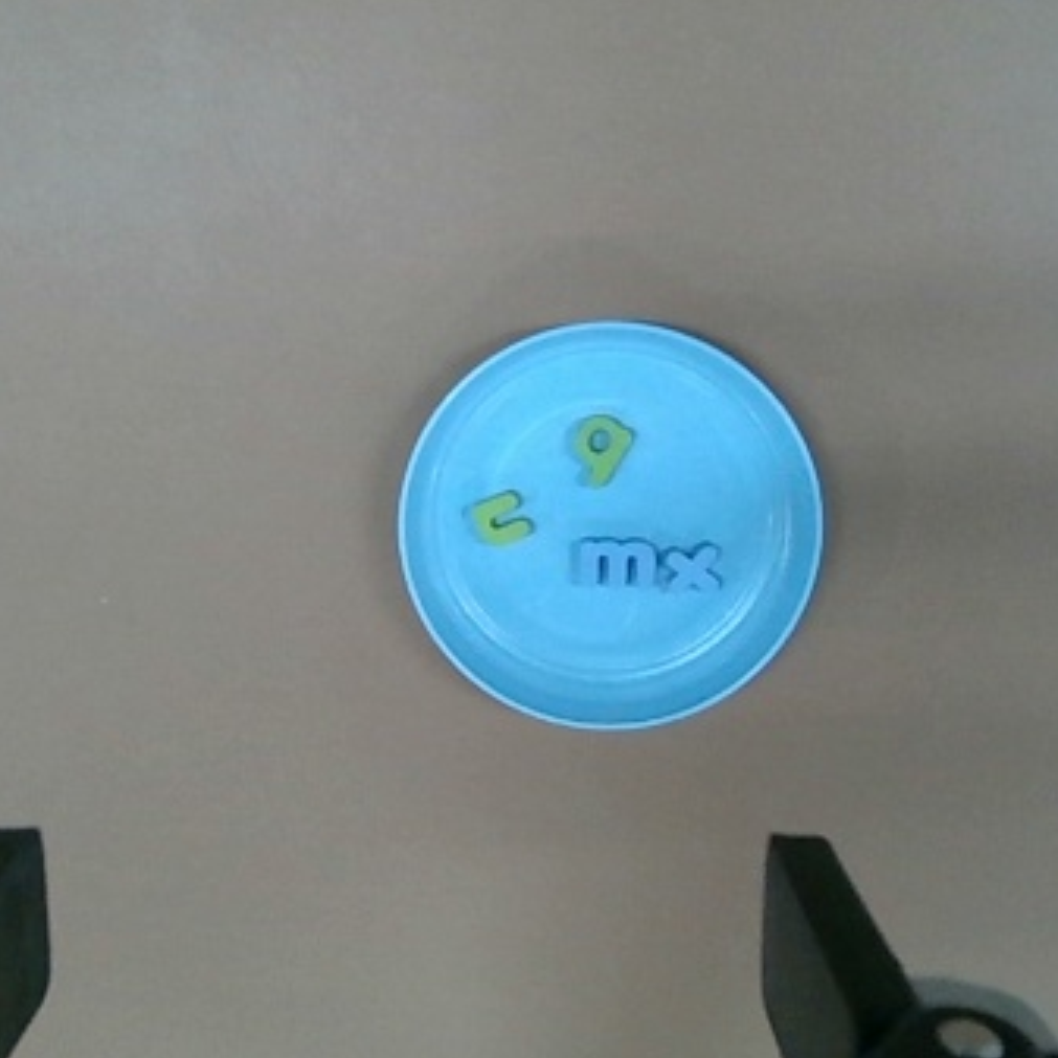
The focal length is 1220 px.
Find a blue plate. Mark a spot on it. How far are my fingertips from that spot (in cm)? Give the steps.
Where the fingertips would meet: pixel (404, 903), depth ≈ 16.4 cm
Blue plate: pixel (613, 491), depth ≈ 59.5 cm
Forward = object depth - fingertip depth = 59.5 - 16.4 = 43.1 cm
Right of the fingertips ≈ 7.5 cm
Down from the fingertips ≈ -3.9 cm
Total distance = √(forward² + right² + down²) = √(43.1² + 7.5² + (-3.9)²) = 43.9 cm
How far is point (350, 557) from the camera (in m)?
0.61
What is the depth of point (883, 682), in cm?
60.9
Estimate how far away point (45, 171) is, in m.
0.59
